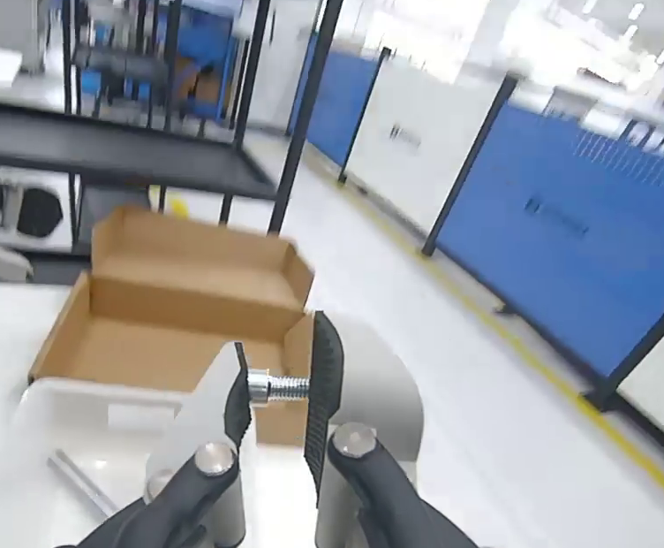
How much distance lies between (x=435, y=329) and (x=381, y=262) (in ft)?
1.851

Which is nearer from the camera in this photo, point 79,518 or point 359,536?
point 359,536

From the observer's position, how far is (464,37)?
4.125 meters

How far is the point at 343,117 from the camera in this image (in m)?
3.402

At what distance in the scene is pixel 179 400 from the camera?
1.217 feet

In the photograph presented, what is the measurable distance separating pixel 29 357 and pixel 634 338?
188.0 cm

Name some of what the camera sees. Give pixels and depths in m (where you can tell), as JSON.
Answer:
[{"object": "threaded bolt", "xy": [273, 389], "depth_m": 0.119}, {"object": "open cardboard box", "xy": [165, 323], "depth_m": 0.580}, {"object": "clear bin", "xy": [95, 403]}]

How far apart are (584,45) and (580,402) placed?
11.430 feet

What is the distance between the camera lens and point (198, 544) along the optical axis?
0.239 feet

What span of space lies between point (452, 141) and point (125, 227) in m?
2.135

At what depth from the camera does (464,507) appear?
107.0cm

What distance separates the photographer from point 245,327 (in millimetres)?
607

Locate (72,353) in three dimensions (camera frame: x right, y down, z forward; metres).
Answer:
(-0.310, 0.097, 0.475)

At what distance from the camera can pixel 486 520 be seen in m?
1.059

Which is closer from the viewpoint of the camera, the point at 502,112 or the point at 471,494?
the point at 471,494

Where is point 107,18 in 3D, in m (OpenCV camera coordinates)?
(-1.362, -1.551, 2.561)

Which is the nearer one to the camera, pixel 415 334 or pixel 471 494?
pixel 471 494

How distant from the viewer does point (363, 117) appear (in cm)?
318.5
